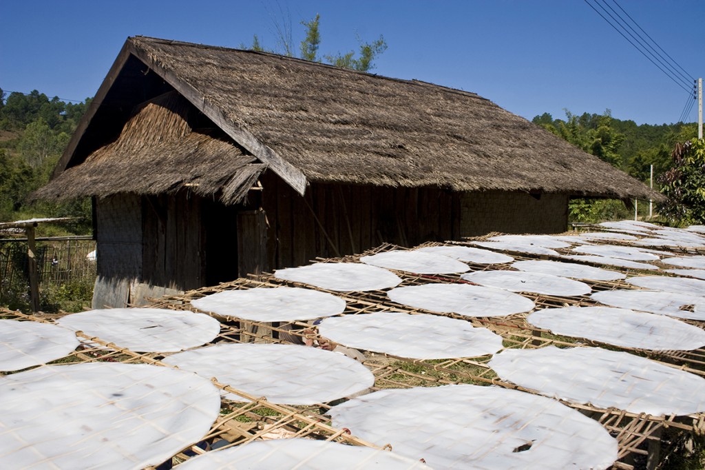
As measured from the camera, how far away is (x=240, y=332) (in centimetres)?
232

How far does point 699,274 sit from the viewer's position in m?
3.90

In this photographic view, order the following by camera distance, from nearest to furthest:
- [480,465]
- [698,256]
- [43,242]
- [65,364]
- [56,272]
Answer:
[480,465] → [65,364] → [698,256] → [56,272] → [43,242]

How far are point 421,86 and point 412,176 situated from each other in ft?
16.0

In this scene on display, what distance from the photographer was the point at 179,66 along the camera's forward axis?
20.1 feet

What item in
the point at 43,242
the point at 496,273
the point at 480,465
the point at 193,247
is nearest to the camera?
the point at 480,465

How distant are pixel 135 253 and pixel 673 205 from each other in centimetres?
1129

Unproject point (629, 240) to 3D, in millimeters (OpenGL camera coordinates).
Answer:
(3021, -56, -5961)

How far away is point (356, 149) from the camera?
240 inches

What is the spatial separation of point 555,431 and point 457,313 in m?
1.27

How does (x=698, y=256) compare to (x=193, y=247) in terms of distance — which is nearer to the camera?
(x=698, y=256)

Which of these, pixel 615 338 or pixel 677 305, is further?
pixel 677 305

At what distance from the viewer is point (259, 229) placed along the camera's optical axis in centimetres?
540

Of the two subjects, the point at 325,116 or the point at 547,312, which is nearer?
the point at 547,312

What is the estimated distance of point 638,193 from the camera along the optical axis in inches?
380

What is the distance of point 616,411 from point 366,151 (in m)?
4.90

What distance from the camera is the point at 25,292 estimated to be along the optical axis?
9156 millimetres

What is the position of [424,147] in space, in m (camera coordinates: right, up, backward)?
(0.94, 1.14, -7.15)

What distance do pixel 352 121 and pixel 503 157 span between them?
2692mm

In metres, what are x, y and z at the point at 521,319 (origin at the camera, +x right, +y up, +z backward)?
(0.81, -0.41, -2.63)

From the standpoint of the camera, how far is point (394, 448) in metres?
1.27

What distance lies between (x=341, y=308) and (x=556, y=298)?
125 centimetres

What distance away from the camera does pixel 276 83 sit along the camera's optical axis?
705 cm
